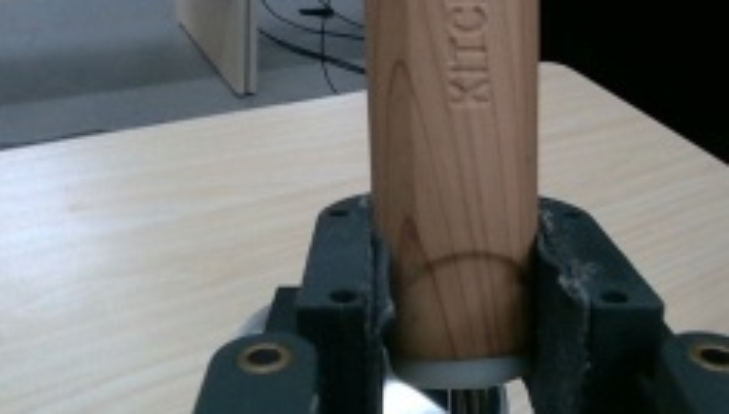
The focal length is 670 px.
Seen from the camera, the wooden-handled strainer seen at (452,112) lies at a depth of 92 mm.
Point (254,288) sits 396 mm from the camera.
The camera sees point (715,261) at a depth of 478 mm.
